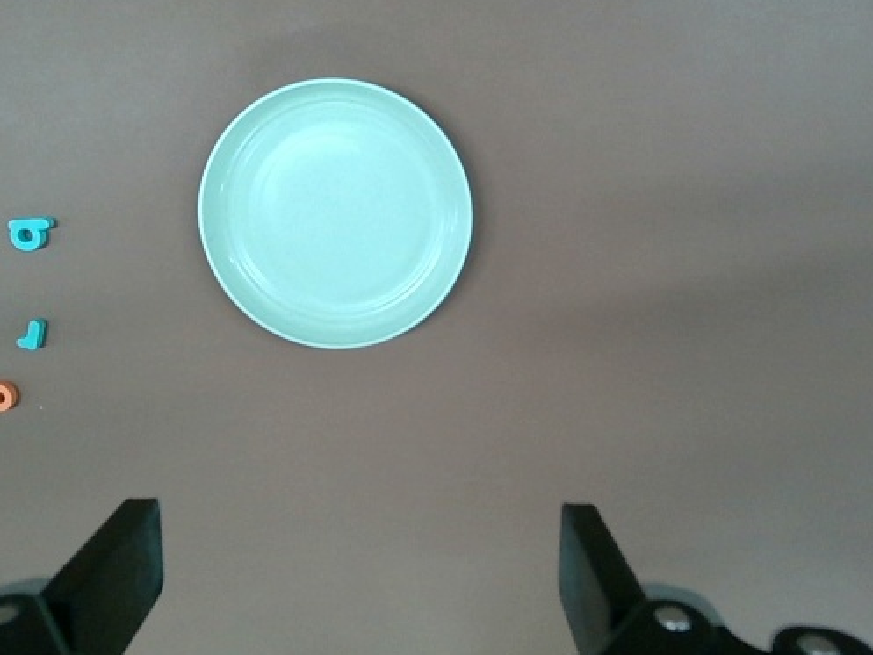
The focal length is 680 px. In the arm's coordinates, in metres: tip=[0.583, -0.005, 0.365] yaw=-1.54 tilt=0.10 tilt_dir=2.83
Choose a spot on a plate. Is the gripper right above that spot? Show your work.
Plate: at (334, 211)
Where the gripper would land: (408, 252)
Gap right in the picture ≈ -0.055 m
Gap up in the picture ≈ 0.032 m
Picture right, in the arm's axes = (cos(yaw), sin(yaw)) = (cos(-1.54), sin(-1.54)) = (0.031, -1.000)
Picture up, in the arm's axes = (-sin(yaw), cos(yaw)) = (1.000, 0.031)
Move = gap right × picture right + gap up × picture up = -0.055 × (0.031, -1.000) + 0.032 × (1.000, 0.031) = (0.030, 0.056) m
Target = tip + move = (0.583, -0.005) + (0.030, 0.056) = (0.613, 0.051) m
Distance to move = √(0.030² + 0.056²) = 0.064 m
Lined up (within 0.02 m)? 0.064 ≥ 0.02, so no
